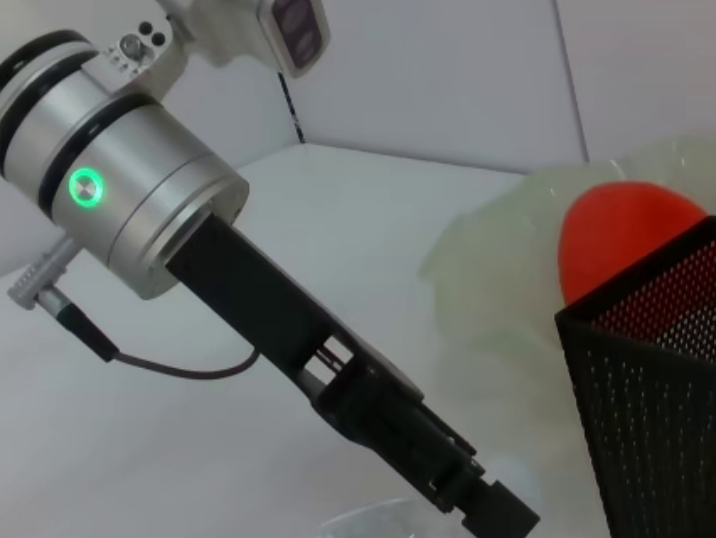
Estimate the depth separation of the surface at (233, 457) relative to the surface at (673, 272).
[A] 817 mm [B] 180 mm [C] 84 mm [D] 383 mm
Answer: [B] 180 mm
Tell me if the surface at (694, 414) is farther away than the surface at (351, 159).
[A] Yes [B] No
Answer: [B] No
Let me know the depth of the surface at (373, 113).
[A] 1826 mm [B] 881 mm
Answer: [B] 881 mm
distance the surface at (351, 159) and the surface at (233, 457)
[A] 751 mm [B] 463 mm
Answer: [B] 463 mm
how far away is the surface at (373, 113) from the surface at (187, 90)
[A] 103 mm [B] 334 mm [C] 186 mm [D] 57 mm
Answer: [C] 186 mm
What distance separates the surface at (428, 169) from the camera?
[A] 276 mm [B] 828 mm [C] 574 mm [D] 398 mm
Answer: [B] 828 mm
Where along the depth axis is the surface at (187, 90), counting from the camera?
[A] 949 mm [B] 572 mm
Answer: [A] 949 mm
